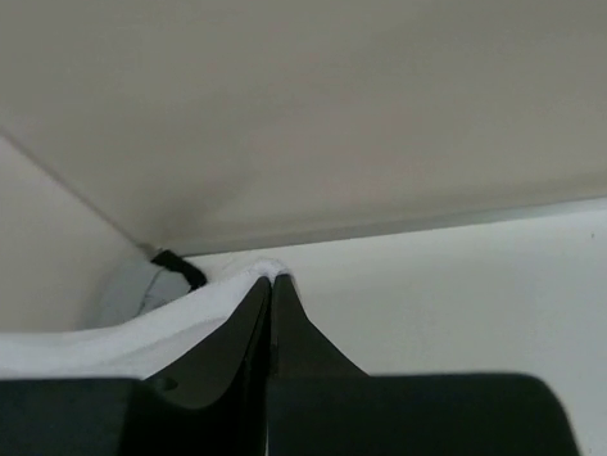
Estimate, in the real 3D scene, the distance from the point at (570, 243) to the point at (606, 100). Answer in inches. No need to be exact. Around 7 inches, point to point.
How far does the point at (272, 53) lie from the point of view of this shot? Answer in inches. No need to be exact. Approximately 21 inches.
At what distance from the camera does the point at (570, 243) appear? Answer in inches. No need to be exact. I'd say 24 inches.
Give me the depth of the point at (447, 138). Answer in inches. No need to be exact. It's about 23 inches away.
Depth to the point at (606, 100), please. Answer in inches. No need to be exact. The point at (606, 100) sits about 20 inches away.
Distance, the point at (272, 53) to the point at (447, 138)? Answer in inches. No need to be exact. My estimate is 9 inches.
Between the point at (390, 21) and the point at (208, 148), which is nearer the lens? The point at (390, 21), it seems.
